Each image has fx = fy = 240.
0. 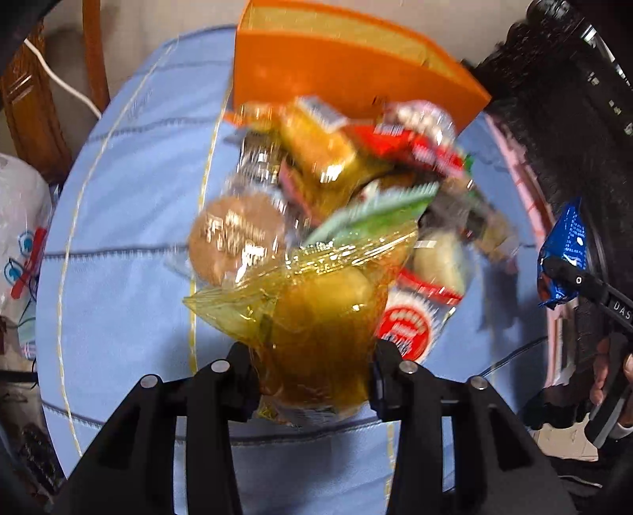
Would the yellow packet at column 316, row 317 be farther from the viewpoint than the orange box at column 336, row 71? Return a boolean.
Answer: false
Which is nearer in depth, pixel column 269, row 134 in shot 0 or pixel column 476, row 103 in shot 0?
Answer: pixel column 269, row 134 in shot 0
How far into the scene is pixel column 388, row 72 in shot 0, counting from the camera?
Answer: 195 millimetres
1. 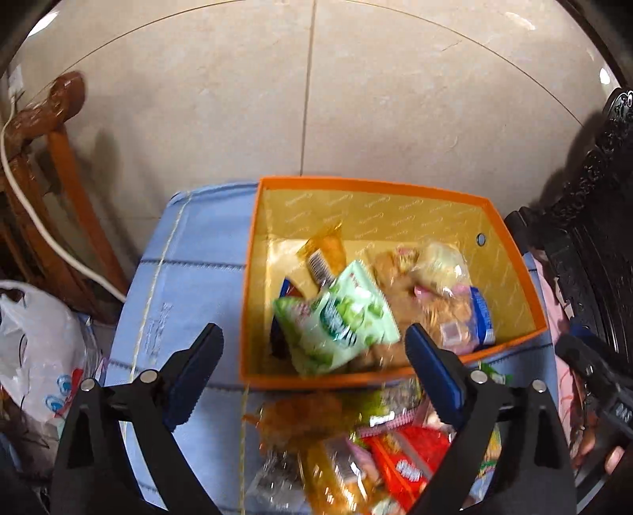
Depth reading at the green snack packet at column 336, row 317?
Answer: 224 millimetres
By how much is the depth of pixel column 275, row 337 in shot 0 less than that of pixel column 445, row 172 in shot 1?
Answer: 263 millimetres
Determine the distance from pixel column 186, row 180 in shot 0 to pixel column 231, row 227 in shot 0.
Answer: 98 millimetres
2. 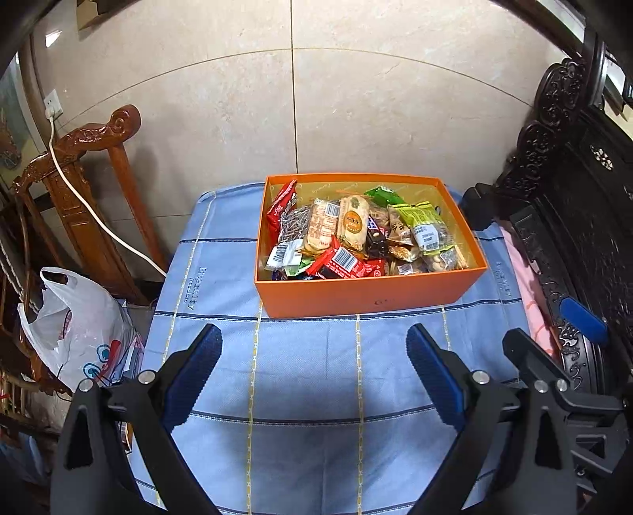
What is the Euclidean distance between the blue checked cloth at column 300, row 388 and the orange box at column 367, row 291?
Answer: 171 millimetres
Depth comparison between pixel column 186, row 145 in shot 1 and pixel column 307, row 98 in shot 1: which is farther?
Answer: pixel column 186, row 145 in shot 1
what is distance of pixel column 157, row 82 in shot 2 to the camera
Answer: 308 millimetres
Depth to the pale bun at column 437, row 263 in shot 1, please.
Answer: 293 millimetres
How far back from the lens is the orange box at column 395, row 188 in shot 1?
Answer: 287 millimetres
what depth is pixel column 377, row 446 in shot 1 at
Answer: 174 millimetres
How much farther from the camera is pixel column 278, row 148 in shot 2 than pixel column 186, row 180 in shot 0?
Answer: 258 millimetres
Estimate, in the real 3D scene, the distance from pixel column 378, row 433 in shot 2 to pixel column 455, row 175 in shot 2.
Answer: 554 millimetres
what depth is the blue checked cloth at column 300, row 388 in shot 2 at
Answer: 318 millimetres
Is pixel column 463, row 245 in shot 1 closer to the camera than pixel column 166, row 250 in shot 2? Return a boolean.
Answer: true
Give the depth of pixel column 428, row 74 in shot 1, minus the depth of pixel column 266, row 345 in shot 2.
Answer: -136 millimetres
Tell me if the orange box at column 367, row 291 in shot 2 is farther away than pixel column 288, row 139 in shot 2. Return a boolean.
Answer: false
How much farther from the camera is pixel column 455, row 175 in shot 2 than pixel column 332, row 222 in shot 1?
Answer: 148 millimetres
